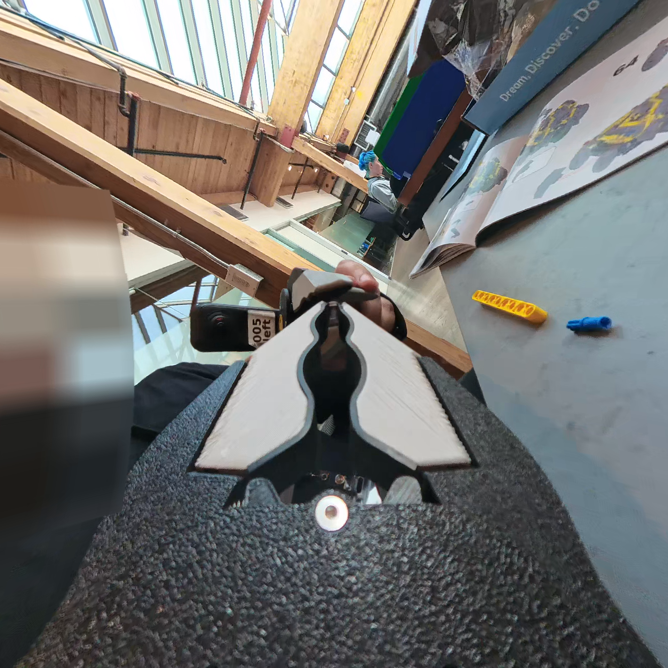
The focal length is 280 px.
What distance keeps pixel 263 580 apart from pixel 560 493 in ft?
0.32

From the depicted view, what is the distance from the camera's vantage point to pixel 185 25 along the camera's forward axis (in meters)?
3.92

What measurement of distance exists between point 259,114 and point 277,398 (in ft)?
19.83

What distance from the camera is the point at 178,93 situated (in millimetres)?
2853

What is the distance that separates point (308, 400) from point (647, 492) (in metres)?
0.09

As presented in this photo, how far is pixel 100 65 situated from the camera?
6.750ft

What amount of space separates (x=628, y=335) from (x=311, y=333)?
113 millimetres

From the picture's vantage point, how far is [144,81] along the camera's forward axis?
8.197 feet

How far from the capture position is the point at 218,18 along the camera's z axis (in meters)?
4.51

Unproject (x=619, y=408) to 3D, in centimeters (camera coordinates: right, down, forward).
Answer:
(9.1, 2.4, 8.9)

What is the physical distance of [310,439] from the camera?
0.07 metres

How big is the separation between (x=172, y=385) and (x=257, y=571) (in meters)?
0.39

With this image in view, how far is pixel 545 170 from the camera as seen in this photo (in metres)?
0.21

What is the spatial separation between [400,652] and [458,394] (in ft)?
0.19

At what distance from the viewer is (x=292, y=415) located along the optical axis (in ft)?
0.25

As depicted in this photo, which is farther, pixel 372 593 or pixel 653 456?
pixel 653 456

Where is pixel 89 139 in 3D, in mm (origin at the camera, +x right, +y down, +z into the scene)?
(-892, -711, 1023)

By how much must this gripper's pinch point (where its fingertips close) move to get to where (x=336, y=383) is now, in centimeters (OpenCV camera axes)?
(0.4, 8.4, 24.1)

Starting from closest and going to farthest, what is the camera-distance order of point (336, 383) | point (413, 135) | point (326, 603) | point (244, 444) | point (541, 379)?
point (326, 603), point (244, 444), point (541, 379), point (336, 383), point (413, 135)

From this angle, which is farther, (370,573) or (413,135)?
(413,135)

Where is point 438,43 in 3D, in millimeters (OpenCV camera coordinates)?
(149, -414, 400)

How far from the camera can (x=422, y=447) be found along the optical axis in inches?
2.66

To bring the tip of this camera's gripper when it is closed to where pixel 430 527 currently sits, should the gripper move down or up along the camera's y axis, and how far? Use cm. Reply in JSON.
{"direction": "down", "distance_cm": 4.8}

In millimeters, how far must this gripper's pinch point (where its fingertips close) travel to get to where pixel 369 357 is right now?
61

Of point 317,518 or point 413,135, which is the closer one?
point 317,518

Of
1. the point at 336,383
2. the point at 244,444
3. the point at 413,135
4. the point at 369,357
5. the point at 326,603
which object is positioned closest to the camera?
the point at 326,603

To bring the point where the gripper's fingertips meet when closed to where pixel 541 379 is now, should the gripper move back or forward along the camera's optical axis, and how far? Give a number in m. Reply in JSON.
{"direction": "back", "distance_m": 0.031}
